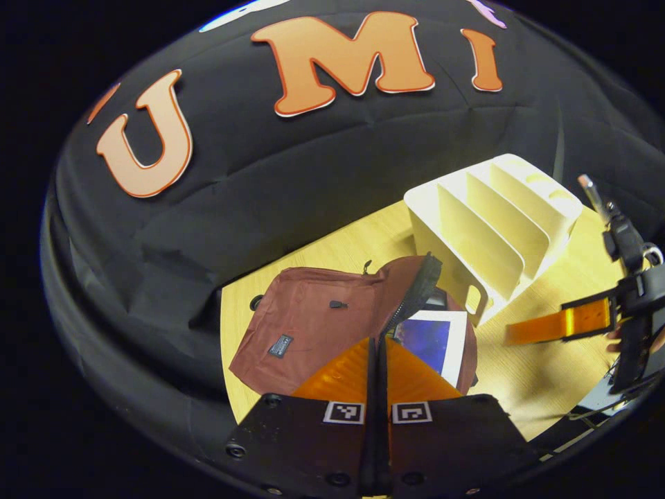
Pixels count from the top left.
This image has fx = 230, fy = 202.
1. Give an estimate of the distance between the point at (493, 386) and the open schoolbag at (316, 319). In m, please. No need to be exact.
My estimate is 0.35 metres.
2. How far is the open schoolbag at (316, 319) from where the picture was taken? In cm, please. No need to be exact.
40 centimetres.
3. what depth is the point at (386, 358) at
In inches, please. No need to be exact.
Approximately 4 inches.
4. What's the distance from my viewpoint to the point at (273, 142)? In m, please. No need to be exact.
Estimated at 0.40 metres.
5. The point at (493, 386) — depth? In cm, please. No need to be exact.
About 22 centimetres.
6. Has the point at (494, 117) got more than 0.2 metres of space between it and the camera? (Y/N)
Y
